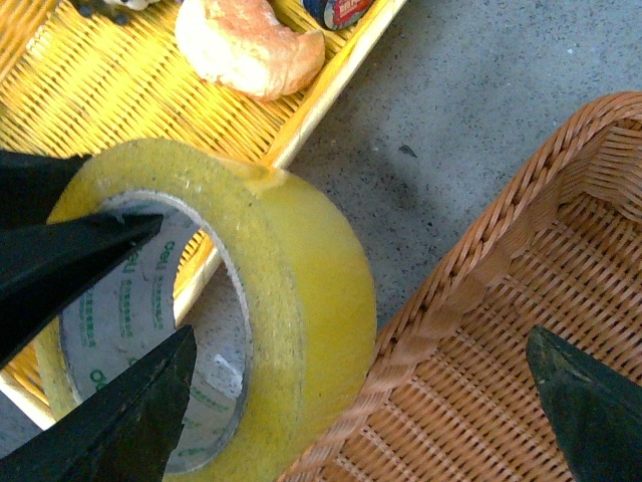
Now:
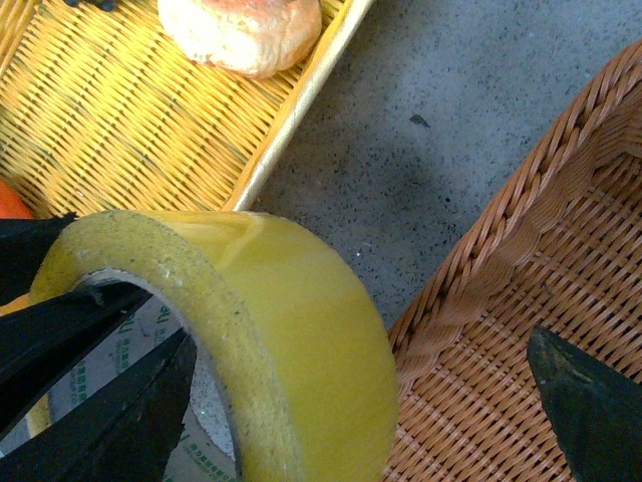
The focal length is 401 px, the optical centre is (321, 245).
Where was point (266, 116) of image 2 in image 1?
[266, 136]
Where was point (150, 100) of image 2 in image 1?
[155, 112]
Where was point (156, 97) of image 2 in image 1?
[161, 109]
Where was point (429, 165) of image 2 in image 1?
[415, 191]
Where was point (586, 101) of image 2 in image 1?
[554, 145]
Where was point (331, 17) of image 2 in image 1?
[334, 52]
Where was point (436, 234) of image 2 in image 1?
[418, 255]
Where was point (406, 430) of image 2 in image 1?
[382, 438]
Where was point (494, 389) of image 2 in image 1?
[464, 400]
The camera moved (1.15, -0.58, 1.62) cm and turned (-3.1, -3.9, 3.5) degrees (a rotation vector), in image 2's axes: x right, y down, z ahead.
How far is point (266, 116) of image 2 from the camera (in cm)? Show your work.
Match in image 1: (266, 136)
Lens distortion: small
With the camera's turn undone = (266, 136) rotated by (3.1, 3.9, -3.5) degrees = (286, 116)
Shift in x = 286 - 266 = 20 px
Pixels from centre = 286 - 321 = -35 px
Depth = (focal length · move right - pixels from centre · move ahead) / shift = (401 · 1.15 - (-35) · 1.62) / 20 = (461.15 - (-56.7)) / 20 = 517.85 / 20 = 25.9 cm
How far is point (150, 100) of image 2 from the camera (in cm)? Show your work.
Match in image 1: (155, 112)
Lens distortion: small
With the camera's turn undone = (155, 112) rotated by (3.1, 3.9, -3.5) degrees = (175, 101)
Shift in x = 175 - 150 = 25 px
Pixels from centre = 175 - 321 = -146 px
Depth = (focal length · move right - pixels from centre · move ahead) / shift = (401 · 1.15 - (-146) · 1.62) / 25 = (461.15 - (-236.52)) / 25 = 697.67 / 25 = 27.9 cm
